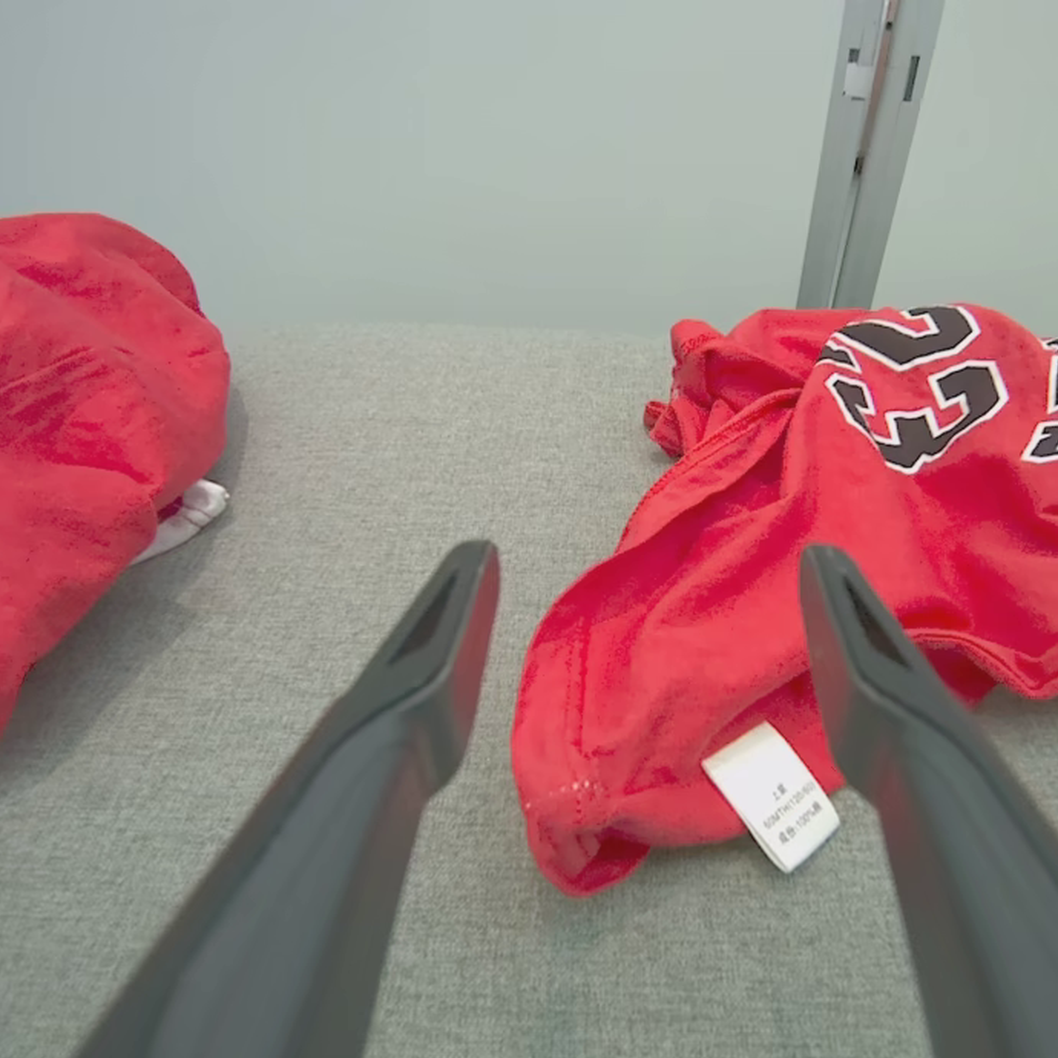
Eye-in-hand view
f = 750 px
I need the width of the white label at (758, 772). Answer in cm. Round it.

3 centimeters

